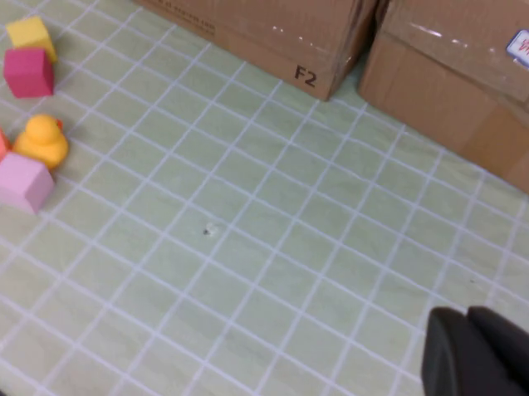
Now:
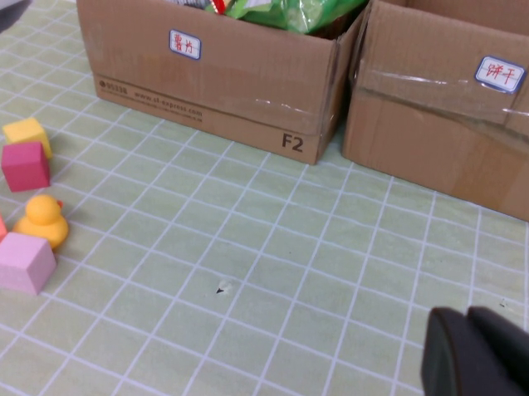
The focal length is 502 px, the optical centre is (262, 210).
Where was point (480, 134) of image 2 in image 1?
[498, 105]
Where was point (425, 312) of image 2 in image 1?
[397, 278]
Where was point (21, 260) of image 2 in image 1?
[19, 183]
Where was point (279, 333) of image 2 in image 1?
[255, 281]
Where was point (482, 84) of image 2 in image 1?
[512, 58]
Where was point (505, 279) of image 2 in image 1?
[485, 254]
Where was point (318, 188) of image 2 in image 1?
[323, 130]
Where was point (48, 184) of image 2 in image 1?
[51, 93]
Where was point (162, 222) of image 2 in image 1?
[160, 150]
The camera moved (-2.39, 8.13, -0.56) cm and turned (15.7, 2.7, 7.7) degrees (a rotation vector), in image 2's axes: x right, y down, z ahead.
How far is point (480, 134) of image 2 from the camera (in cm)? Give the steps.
Same point in image 1: (498, 105)
Lens distortion: small
Corrected for the turn = (498, 105) rotated by (-15.7, -2.7, -7.7) degrees = (458, 217)
Disparity in y = 217 - 134 = 83 px
Pixels from centre = 217 - 210 = 7 px
Depth = (focal length · move down - pixels from centre · move ahead) / disparity = (502 · 8.13 - 7 · (-0.56)) / 83 = (4081.26 - (-3.92)) / 83 = 4085.18 / 83 = 49.2 cm
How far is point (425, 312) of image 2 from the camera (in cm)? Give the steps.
Same point in image 1: (397, 278)
Lens distortion: small
Corrected for the turn = (397, 278) rotated by (-15.7, -2.7, -7.7) degrees = (399, 406)
Disparity in y = 406 - 312 = 94 px
Pixels from centre = 406 - 210 = 196 px
Depth = (focal length · move down - pixels from centre · move ahead) / disparity = (502 · 8.13 - 196 · (-0.56)) / 94 = (4081.26 - (-109.76)) / 94 = 4191.02 / 94 = 44.6 cm
